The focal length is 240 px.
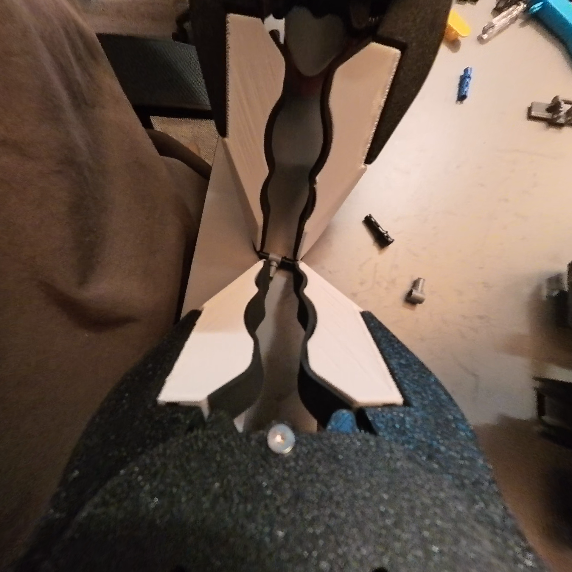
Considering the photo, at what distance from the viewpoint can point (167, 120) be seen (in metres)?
1.021

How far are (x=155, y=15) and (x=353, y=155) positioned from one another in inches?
69.41

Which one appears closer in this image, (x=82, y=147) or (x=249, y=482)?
(x=249, y=482)

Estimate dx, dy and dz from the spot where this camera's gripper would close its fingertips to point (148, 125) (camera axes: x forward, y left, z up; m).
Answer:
(0.139, 0.168, 0.180)

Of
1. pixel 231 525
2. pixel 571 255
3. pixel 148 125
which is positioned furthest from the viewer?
pixel 148 125

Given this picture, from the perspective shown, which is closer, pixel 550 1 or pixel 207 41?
pixel 207 41

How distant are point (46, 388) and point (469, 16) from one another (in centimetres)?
37.5

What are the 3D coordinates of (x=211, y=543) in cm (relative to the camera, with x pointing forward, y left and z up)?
(3.9, 1.2, -4.2)

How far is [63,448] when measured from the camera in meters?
0.126

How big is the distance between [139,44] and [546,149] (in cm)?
39.9

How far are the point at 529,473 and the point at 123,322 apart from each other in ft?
0.779

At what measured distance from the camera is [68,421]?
0.126 m

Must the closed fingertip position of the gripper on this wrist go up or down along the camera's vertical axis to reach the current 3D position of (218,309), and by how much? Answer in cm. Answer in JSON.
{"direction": "down", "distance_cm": 2.4}

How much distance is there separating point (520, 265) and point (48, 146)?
267mm

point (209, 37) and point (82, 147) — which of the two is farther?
point (82, 147)

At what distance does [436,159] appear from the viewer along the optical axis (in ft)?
0.548

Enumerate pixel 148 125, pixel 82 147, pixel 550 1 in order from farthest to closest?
pixel 148 125, pixel 550 1, pixel 82 147

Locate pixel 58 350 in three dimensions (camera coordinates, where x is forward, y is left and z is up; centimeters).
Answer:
(12.0, 11.4, -3.2)

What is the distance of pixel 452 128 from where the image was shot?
0.561 ft

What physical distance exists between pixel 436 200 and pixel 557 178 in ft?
0.267

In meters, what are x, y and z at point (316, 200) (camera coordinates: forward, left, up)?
(0.125, -0.016, 0.045)

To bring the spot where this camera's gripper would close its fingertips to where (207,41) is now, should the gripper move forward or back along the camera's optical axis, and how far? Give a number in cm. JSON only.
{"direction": "back", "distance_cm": 6.0}

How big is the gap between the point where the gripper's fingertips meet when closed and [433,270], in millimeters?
94

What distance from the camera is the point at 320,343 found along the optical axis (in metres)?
0.080

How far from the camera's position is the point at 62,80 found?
0.406 feet

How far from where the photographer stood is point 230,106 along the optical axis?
0.342 feet

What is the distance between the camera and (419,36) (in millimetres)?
90
